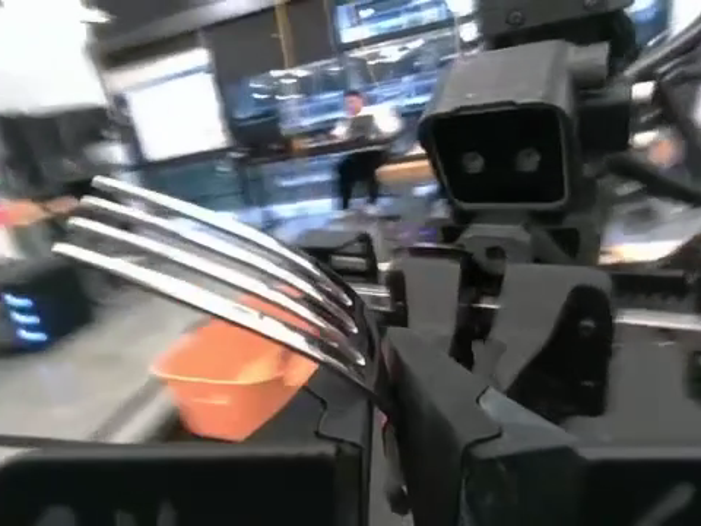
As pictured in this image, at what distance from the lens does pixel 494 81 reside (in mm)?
170

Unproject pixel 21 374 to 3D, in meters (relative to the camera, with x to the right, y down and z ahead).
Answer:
(-1.796, 0.609, 2.495)

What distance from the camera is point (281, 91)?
3977 mm

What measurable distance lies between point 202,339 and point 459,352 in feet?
1.296

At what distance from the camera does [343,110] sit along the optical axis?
3.944 meters

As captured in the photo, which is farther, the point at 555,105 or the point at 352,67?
the point at 352,67

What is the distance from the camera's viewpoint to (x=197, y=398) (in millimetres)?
420

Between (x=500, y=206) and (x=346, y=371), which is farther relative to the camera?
(x=500, y=206)

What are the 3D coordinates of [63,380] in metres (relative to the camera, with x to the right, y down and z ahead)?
(-1.482, 0.606, 2.373)

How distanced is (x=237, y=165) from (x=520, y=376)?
423.3 centimetres

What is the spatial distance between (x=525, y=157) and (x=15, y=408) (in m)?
2.693

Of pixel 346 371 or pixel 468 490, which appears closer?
pixel 468 490

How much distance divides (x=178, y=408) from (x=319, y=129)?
3760mm

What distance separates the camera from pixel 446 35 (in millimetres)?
3691

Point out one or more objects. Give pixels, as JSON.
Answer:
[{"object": "tines", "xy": [216, 271]}]

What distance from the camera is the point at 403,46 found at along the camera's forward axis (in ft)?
12.308

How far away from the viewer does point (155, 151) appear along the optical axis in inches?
167.11

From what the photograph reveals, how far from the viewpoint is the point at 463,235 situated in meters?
0.188
